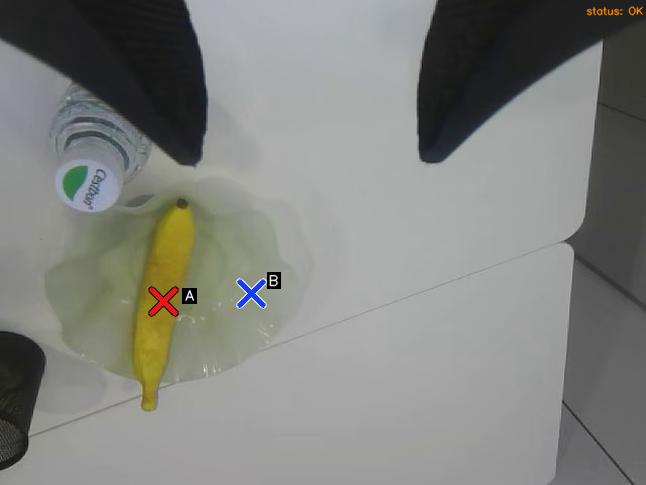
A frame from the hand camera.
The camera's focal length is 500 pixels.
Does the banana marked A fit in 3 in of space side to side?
Yes.
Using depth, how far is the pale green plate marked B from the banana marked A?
3.5 in.
